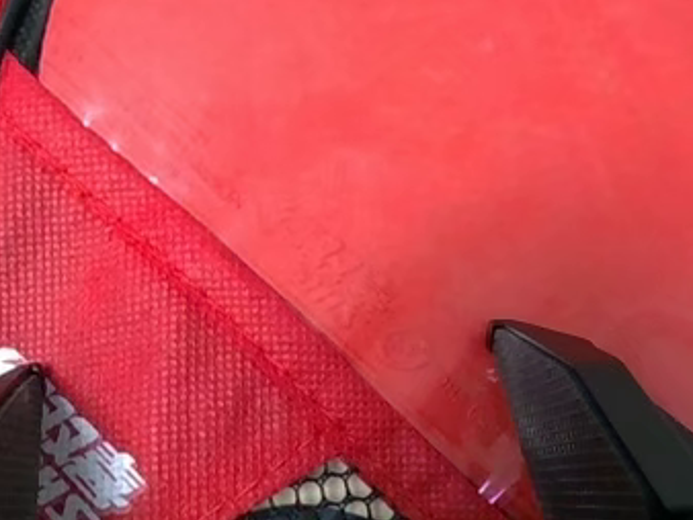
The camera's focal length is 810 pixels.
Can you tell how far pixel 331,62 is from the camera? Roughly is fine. about 0.15 m
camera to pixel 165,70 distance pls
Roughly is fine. about 0.14 m
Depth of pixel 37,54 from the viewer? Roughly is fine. about 0.14 m
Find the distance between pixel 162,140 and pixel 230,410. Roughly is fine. about 0.05 m
